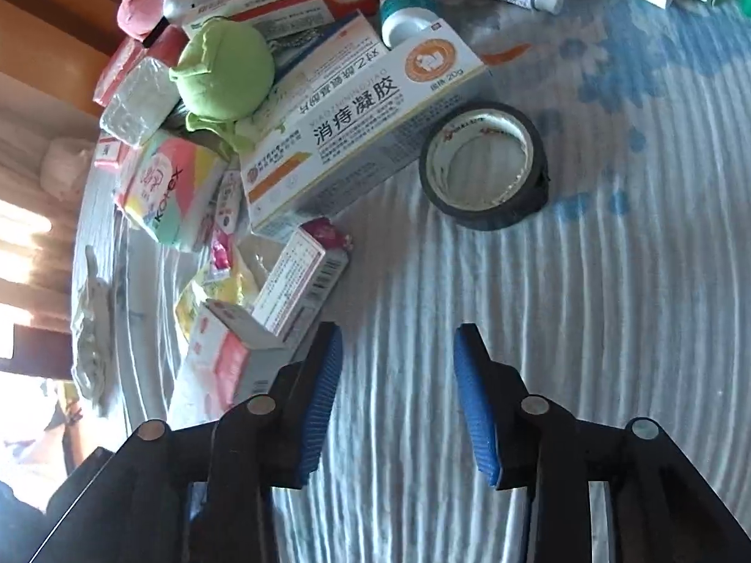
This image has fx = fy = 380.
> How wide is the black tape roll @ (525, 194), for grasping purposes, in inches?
2.1 inches
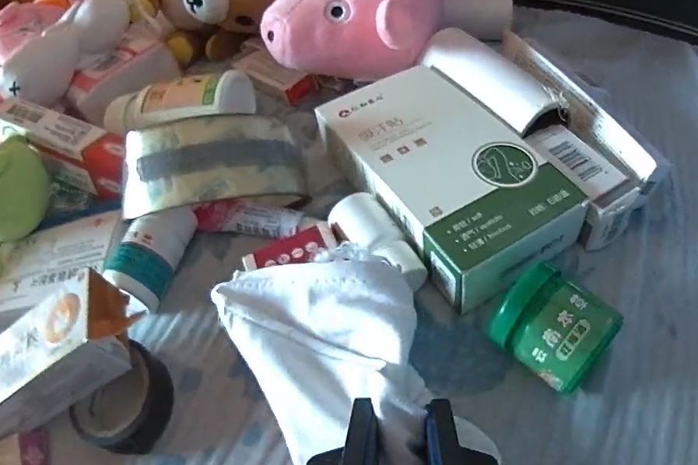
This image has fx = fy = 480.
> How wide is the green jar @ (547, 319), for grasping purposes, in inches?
1.7 inches
